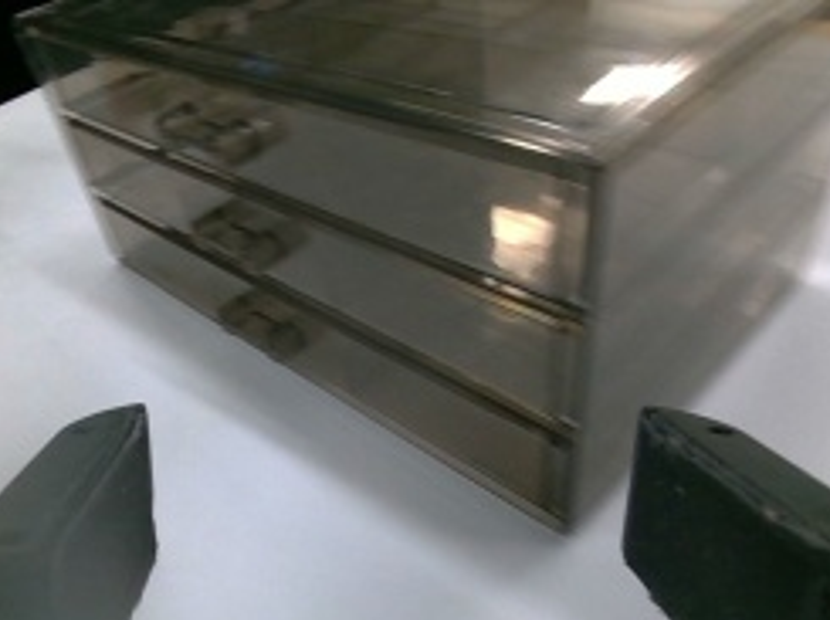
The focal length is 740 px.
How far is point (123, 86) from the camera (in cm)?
22.7
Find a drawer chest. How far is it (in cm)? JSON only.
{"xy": [475, 194], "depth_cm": 14.6}
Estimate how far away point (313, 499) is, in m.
0.215
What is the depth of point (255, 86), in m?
0.177
